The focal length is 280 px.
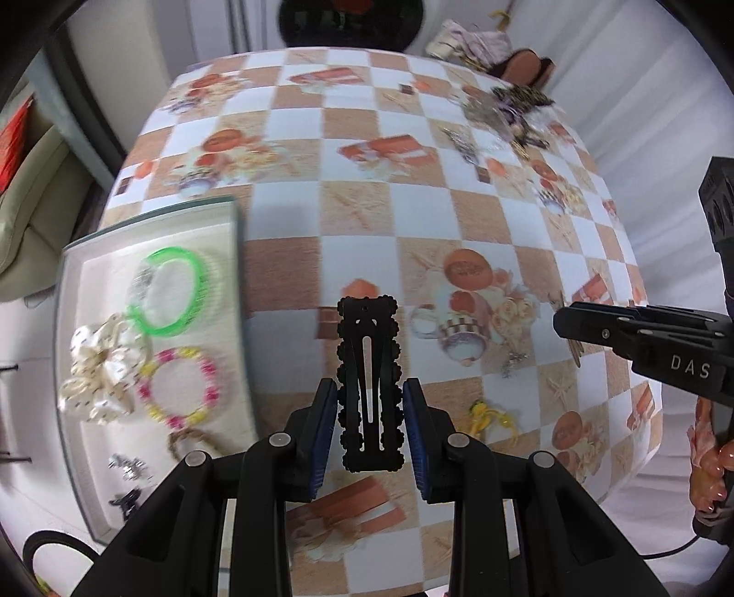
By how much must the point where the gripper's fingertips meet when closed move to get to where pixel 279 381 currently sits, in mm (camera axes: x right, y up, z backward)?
(-69, -17, -72)

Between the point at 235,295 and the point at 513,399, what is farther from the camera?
the point at 513,399

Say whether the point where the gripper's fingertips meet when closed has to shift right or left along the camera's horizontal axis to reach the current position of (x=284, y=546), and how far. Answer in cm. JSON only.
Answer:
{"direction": "left", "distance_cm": 1.9}

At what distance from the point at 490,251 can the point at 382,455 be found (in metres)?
0.225

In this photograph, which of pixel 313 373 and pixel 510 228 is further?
pixel 510 228

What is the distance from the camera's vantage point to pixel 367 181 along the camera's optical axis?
0.259m

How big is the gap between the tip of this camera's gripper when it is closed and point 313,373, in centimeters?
9.0

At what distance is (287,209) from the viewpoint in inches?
9.36

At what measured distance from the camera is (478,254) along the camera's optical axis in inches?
10.21

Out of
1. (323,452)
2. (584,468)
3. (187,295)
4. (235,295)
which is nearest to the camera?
(323,452)

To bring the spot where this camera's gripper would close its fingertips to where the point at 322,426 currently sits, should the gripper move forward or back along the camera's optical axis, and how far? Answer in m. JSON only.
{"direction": "back", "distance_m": 0.041}

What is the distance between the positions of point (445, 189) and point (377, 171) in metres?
0.074

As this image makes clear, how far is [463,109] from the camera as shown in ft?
1.061

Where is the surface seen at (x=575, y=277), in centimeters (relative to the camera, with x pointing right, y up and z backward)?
(25.4, 4.5, -28.2)

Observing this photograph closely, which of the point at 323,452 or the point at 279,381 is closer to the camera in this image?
the point at 323,452

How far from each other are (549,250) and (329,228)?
0.830 feet

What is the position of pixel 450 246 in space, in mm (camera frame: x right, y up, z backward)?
(75, 64, -256)

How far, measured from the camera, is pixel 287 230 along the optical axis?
233 mm

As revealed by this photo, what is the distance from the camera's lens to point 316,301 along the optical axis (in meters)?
0.222

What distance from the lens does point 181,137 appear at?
239mm

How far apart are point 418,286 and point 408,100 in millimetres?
278

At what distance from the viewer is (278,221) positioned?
0.233 meters

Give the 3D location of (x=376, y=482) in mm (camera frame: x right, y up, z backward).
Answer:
(5, -132, -195)

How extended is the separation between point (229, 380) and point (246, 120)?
29.3cm

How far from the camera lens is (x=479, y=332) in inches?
9.41

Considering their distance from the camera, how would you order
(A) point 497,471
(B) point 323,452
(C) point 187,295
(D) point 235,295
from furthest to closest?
(C) point 187,295, (D) point 235,295, (B) point 323,452, (A) point 497,471
